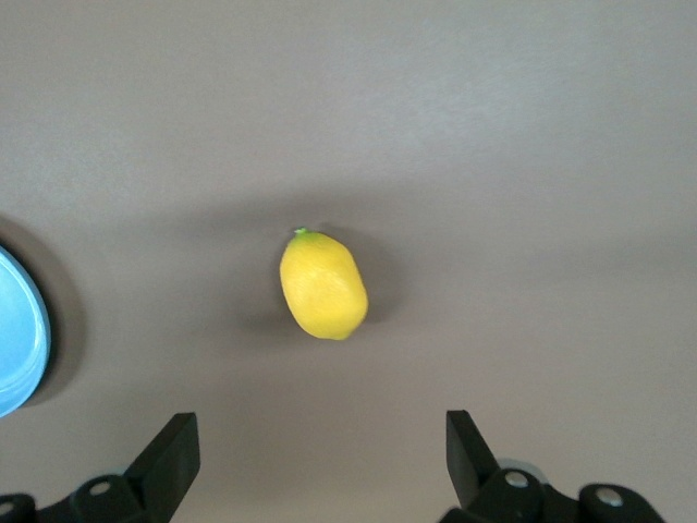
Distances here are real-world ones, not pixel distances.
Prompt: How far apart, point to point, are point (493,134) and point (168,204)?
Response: 10.5 inches

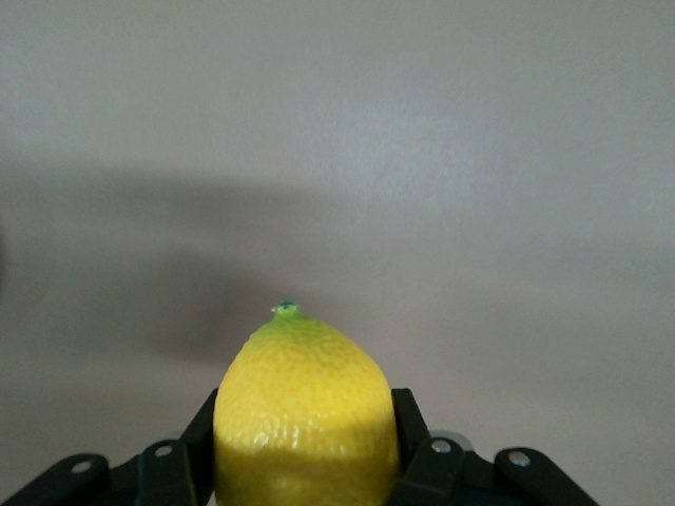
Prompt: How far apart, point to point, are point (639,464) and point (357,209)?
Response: 13.6 inches

